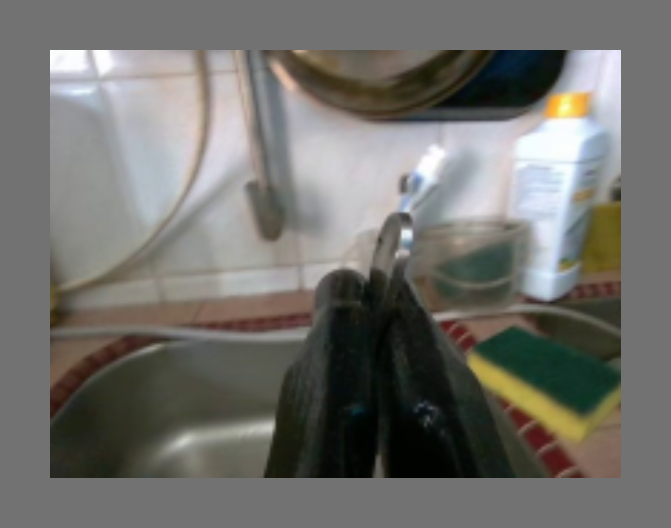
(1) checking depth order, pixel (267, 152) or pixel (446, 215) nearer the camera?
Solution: Pixel (267, 152) is closer to the camera.
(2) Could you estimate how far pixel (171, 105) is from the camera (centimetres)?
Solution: Around 39.9 centimeters.
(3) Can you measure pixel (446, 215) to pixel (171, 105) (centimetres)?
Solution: Estimated: 35.7 centimeters.
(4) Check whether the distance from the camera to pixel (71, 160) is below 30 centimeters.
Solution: no
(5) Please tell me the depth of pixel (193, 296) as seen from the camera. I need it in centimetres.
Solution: 48.7 centimeters from the camera.
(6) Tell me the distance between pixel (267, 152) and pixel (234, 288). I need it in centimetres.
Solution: Best guess: 19.0 centimeters.
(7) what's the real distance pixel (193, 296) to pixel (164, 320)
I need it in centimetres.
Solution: It's about 5.4 centimeters.
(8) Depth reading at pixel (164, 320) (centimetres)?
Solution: About 44.3 centimeters.
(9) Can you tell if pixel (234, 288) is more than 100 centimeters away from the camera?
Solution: no
